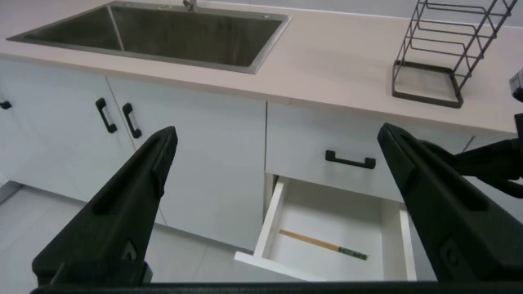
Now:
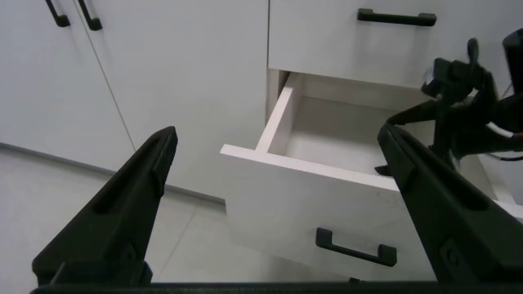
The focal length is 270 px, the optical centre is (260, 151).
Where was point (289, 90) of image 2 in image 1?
[281, 184]
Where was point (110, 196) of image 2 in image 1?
on the gripper
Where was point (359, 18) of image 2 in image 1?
[326, 157]
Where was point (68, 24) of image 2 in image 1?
[115, 129]
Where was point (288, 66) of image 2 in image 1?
[280, 172]
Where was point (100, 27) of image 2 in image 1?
[140, 135]
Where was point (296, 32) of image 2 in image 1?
[285, 157]
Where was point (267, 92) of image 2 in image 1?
[264, 185]
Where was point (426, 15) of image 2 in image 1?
[369, 160]
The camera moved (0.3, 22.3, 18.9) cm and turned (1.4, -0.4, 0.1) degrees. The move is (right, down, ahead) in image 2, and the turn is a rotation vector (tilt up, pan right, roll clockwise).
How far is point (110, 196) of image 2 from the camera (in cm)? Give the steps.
Match in image 1: it moves with the camera, so can't triangulate
Depth: about 8.6 cm
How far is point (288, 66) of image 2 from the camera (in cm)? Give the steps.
Match in image 1: (280, 172)
Lens distortion: small
Corrected for the turn = (280, 172) rotated by (-1.4, 0.4, -0.1) degrees = (282, 179)
Disparity in y = 179 - 66 = 113 px
Pixels from centre = 179 - 151 = 28 px
Depth = (focal length * move down - pixels from centre * move ahead) / disparity = (270 * 22.3 - 28 * 18.9) / 113 = (6021 - 529.2) / 113 = 5491.8 / 113 = 48.6 cm
